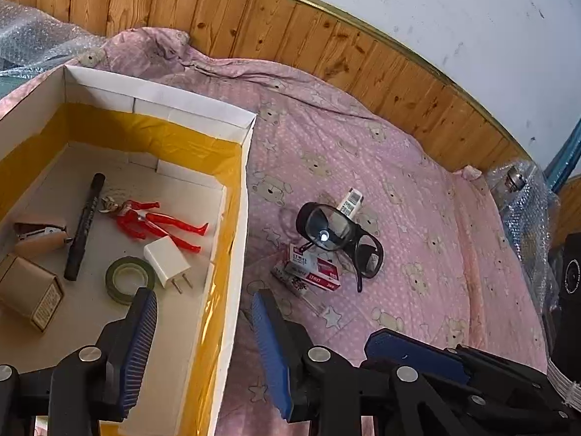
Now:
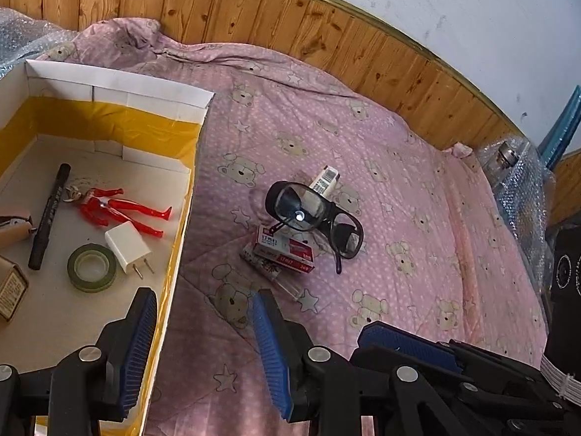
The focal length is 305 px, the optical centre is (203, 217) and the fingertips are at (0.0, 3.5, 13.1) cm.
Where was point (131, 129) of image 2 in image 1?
[170, 143]
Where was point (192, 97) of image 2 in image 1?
[234, 116]
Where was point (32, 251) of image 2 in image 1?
[68, 261]
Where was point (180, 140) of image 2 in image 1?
[218, 158]
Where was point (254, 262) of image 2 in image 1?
[284, 279]
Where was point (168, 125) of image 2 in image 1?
[208, 142]
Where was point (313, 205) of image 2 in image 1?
[340, 227]
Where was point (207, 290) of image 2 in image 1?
[243, 305]
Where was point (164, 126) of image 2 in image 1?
[204, 143]
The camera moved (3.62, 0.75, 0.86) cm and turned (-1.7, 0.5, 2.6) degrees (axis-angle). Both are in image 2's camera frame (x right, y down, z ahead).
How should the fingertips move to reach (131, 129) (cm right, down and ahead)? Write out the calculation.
Same point in image 1: (170, 143)
Lens distortion: too large to triangulate
Estimated depth ≈ 33.2 cm
Right of the camera ≈ -8.2 cm
Down from the camera ≈ -10.1 cm
From the fingertips = (right, down, depth) - fingertips = (-8.2, -10.1, 33.2) - (0.0, 3.5, 13.1) = (-8.2, -13.6, 20.1) cm
Between the fingers? no
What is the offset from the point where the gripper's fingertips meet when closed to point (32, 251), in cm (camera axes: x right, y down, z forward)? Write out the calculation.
Same point in image 1: (68, 261)
Lens distortion: too large to triangulate
Estimated depth ≈ 26.3 cm
Right of the camera ≈ -16.7 cm
Down from the camera ≈ 3.3 cm
From the fingertips = (right, down, depth) - fingertips = (-16.7, 3.3, 26.3) - (0.0, 3.5, 13.1) = (-16.7, -0.2, 13.2) cm
Between the fingers? no
